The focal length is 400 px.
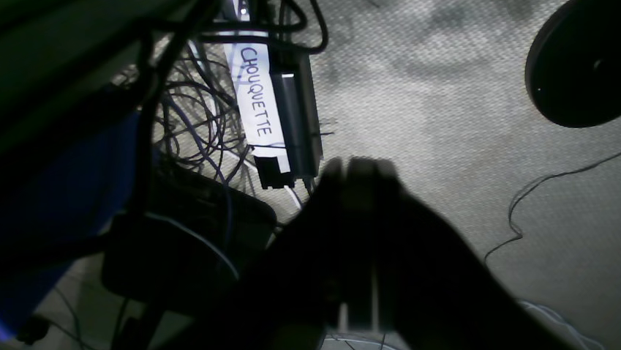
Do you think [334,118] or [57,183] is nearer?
[57,183]

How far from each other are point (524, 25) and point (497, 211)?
35.7 cm

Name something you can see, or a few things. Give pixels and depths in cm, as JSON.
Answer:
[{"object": "power strip labelled box", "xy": [260, 103], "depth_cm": 64.1}]

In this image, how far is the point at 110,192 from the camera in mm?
204

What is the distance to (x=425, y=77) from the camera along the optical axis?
64.0 centimetres

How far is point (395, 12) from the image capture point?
0.59 m

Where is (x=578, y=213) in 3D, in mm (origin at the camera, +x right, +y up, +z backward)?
(547, -76, -745)

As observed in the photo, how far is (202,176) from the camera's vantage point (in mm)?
765

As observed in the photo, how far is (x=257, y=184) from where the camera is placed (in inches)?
30.14

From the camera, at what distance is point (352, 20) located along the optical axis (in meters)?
0.61

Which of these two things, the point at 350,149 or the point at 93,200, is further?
the point at 350,149

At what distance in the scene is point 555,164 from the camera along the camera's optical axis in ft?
2.28

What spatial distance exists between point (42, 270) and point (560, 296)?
3.391 feet

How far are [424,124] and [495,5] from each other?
20.8cm

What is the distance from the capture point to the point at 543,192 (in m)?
0.73

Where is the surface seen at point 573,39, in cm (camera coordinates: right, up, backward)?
(38.8, 20.2, -56.1)

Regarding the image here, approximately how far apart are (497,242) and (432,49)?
1.467 feet

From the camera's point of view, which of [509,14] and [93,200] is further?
[509,14]
